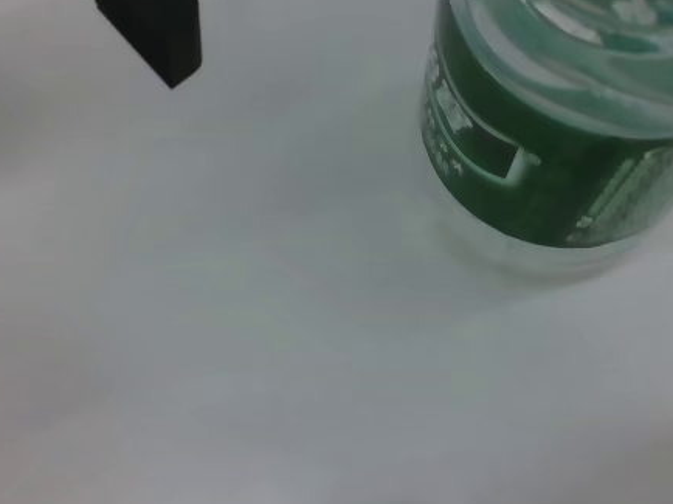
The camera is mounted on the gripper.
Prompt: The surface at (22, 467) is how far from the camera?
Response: The camera is 20.0 cm from the surface at (22, 467).

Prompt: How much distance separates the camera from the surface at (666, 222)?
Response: The surface at (666, 222) sits about 21.7 cm away.

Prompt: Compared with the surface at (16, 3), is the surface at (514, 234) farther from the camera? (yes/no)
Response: No

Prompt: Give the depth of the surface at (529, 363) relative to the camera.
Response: Depth: 20.7 cm.

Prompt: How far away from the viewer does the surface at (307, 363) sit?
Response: It's roughly 20.7 cm from the lens.

